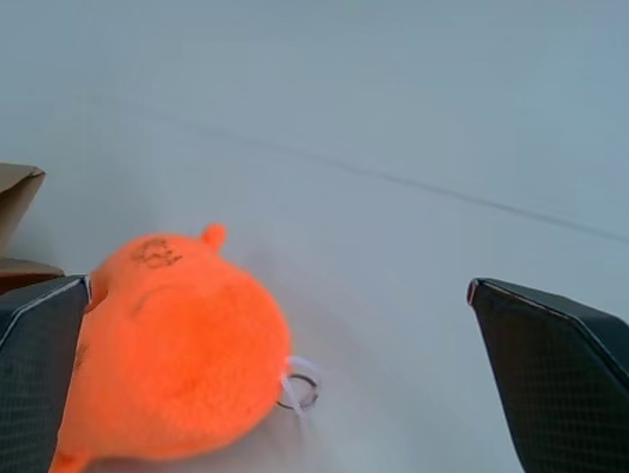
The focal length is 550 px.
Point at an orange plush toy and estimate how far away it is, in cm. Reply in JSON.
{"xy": [173, 350], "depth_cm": 16.4}
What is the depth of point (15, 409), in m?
0.069
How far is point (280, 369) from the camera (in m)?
0.180
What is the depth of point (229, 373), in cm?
16.7
